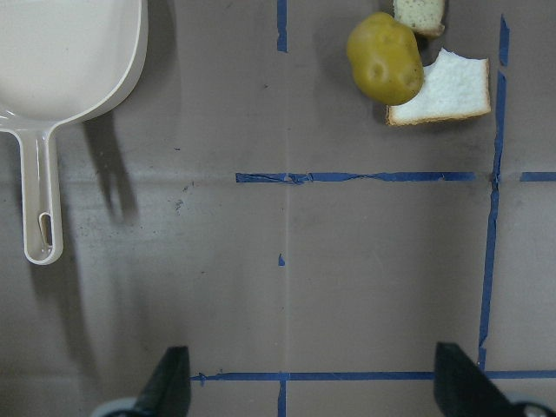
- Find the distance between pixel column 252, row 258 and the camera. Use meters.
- It's about 0.463 meters away.
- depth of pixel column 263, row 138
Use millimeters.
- That's 444 millimeters.
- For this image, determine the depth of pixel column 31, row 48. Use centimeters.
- Roughly 43.0 centimeters.
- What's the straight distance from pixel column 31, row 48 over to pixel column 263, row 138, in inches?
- roughly 10.5 inches
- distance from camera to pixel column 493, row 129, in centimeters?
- 44.2 centimeters.
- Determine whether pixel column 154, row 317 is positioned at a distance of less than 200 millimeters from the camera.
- nope
